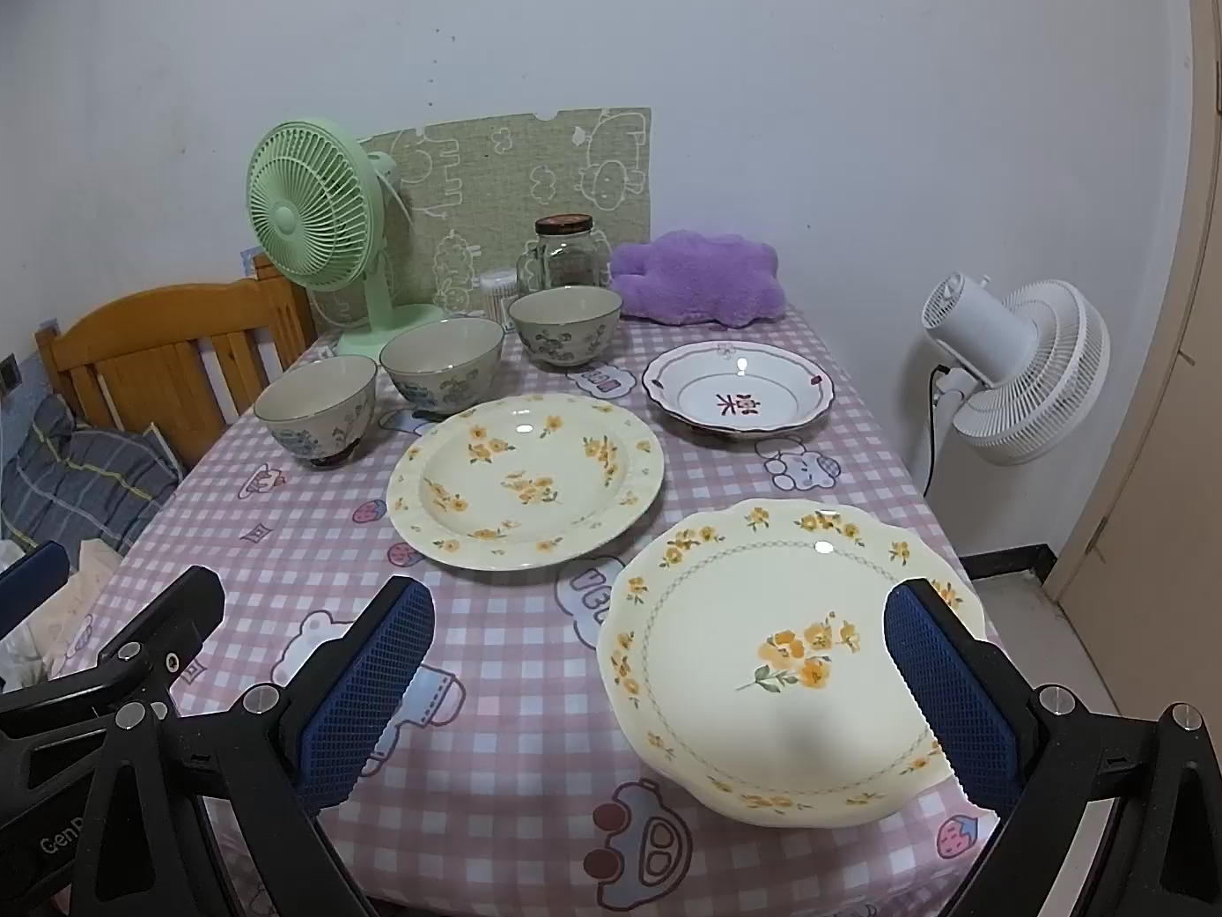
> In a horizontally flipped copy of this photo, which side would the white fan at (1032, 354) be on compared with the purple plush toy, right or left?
Left
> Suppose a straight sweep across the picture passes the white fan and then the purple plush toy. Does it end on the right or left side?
Left
